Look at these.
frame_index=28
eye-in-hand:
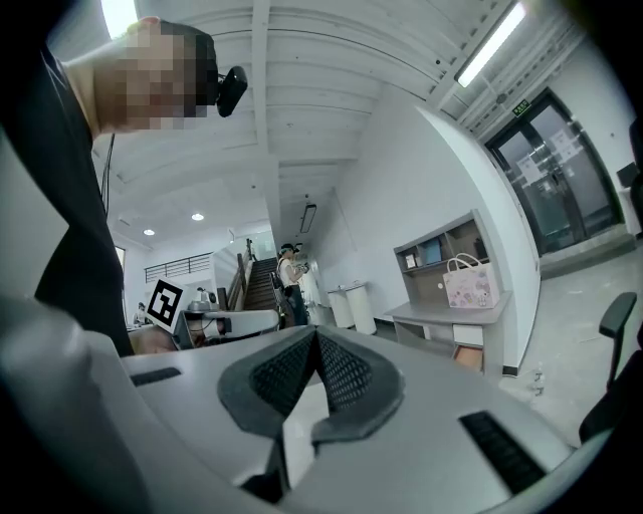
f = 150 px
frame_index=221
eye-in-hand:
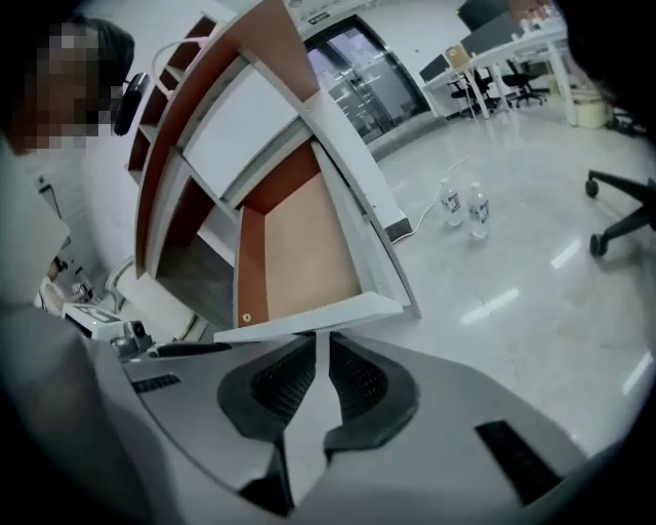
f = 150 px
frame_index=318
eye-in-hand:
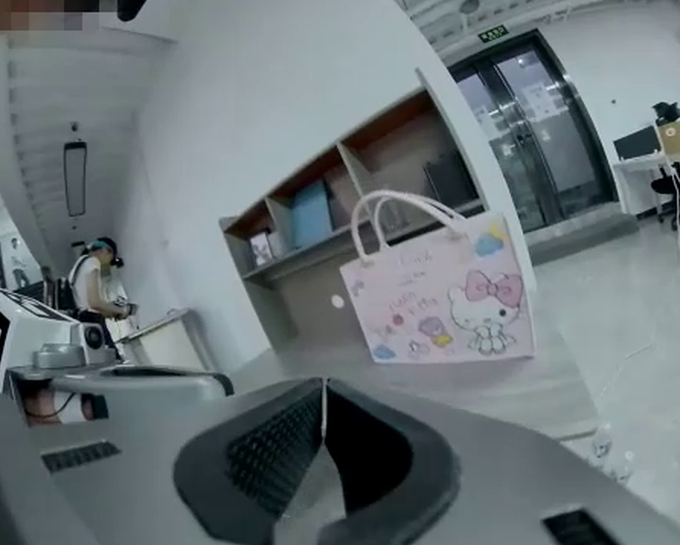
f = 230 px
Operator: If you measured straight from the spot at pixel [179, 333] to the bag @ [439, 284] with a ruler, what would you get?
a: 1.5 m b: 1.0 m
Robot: a: 1.5 m
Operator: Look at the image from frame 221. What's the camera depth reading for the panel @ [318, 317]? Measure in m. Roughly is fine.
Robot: 0.1 m
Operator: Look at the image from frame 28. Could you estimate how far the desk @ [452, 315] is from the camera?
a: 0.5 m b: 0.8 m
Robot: b: 0.8 m
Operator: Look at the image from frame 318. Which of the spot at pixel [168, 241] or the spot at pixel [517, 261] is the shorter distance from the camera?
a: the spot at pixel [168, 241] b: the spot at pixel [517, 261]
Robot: b: the spot at pixel [517, 261]
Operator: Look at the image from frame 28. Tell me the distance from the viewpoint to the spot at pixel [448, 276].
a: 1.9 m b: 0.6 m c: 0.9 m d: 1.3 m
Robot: c: 0.9 m
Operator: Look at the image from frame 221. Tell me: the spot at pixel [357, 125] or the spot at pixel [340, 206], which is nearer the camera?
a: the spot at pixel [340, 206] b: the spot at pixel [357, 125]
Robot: a: the spot at pixel [340, 206]
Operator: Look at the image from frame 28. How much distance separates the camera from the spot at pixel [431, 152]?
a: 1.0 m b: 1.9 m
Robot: a: 1.0 m
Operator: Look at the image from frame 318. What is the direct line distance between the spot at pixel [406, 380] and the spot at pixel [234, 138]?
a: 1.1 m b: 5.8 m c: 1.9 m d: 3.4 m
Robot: a: 1.1 m
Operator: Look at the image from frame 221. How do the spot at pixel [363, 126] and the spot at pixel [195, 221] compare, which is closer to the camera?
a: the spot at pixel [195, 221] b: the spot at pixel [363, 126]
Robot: a: the spot at pixel [195, 221]
